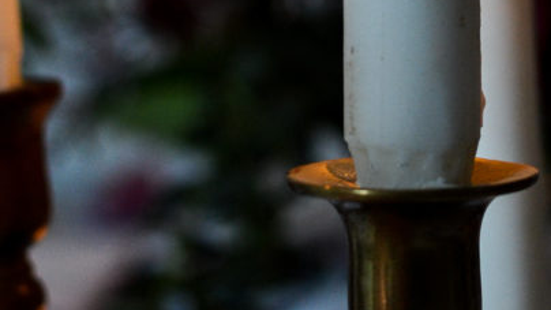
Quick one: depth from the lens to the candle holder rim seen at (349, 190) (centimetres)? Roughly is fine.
34
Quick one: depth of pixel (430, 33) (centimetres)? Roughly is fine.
34
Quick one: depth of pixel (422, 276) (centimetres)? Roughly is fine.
35
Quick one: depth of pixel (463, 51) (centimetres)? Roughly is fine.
34
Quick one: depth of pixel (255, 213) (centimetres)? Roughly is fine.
72
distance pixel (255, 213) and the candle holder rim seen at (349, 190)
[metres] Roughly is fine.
0.39
